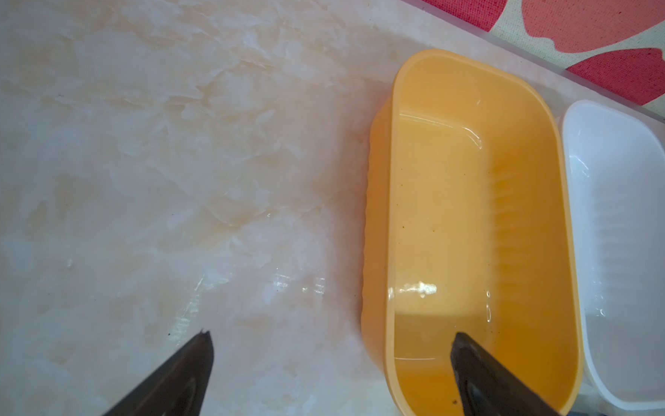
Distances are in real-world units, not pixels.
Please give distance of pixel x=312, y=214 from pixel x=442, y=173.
Pixel x=312, y=214 and pixel x=442, y=173 sit about 13.6 centimetres from each other.
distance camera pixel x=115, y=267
The z-distance from the camera to pixel x=115, y=267 is 16.5 centimetres.
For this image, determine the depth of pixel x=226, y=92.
Pixel x=226, y=92 has a depth from the camera of 20.3 centimetres.
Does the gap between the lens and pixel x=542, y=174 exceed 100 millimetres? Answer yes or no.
Yes
